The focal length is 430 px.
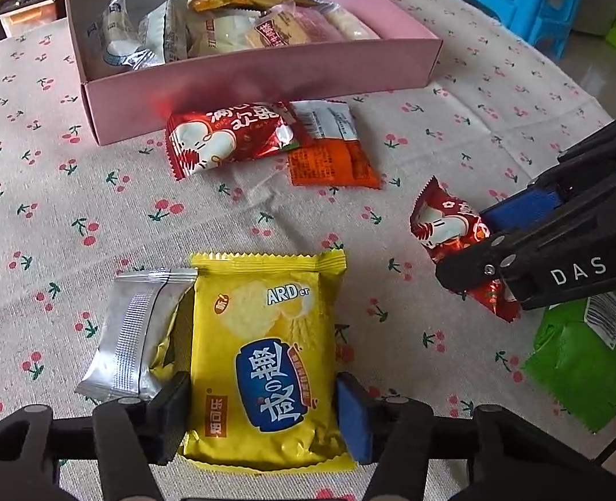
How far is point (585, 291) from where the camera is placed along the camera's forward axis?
0.113 meters

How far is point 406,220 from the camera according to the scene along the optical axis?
22.7 centimetres

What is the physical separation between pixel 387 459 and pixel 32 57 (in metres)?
0.373

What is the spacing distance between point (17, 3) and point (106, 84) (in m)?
0.958

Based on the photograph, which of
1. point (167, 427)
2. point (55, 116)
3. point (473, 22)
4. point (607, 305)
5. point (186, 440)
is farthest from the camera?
point (473, 22)

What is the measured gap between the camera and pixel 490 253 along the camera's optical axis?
162mm

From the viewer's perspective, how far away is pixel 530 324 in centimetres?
20.0

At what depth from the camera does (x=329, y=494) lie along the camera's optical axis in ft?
0.456

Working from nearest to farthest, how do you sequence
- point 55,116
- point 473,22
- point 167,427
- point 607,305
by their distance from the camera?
1. point 167,427
2. point 607,305
3. point 55,116
4. point 473,22

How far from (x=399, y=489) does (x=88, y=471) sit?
0.414ft

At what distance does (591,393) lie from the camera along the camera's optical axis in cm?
14.9

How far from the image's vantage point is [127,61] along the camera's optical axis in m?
0.221

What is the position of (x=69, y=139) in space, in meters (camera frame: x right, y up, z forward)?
(-0.140, 0.069, 0.221)

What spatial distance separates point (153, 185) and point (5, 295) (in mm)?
94

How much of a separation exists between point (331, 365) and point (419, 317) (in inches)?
2.62

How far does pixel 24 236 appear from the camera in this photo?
182 millimetres

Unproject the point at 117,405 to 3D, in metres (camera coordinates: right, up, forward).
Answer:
(-0.045, -0.037, 0.091)

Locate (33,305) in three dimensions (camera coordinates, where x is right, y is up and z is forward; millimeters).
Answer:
(-122, -23, 162)

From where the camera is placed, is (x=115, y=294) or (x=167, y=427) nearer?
(x=167, y=427)

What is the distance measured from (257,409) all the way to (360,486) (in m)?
0.053

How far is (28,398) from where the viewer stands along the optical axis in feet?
0.461

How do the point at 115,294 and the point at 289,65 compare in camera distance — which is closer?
the point at 115,294

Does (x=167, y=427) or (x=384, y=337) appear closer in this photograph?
(x=167, y=427)
